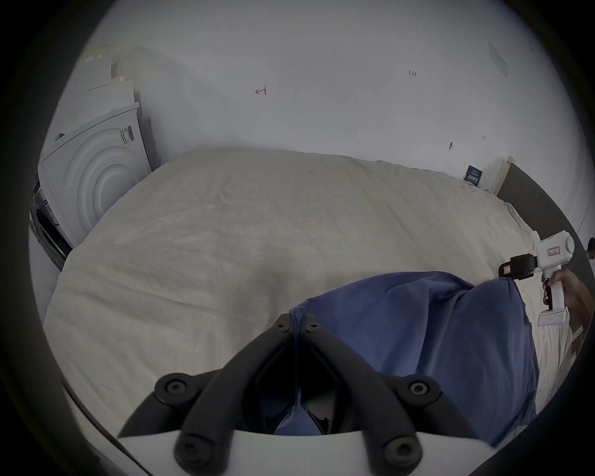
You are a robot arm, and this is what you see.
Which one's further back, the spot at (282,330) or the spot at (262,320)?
the spot at (262,320)
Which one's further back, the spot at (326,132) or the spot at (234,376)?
the spot at (326,132)
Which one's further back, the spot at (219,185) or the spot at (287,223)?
the spot at (219,185)
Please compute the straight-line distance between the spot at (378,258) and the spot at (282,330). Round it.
approx. 0.24 meters
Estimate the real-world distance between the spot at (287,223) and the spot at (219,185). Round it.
approx. 0.24 meters
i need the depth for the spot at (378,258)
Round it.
approx. 0.28 meters
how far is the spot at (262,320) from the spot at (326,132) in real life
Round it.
approx. 0.76 meters
